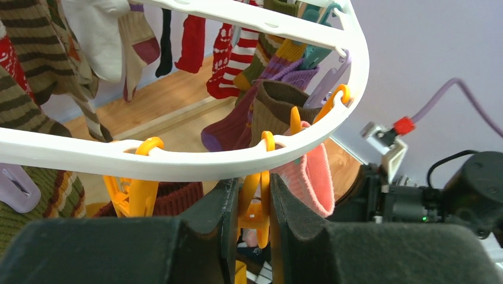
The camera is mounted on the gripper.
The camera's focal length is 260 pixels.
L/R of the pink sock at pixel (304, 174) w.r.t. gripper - right
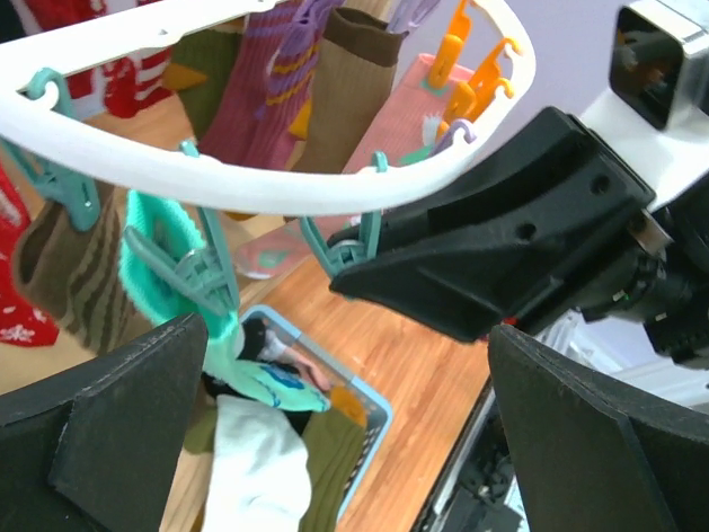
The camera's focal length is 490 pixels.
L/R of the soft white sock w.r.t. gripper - left
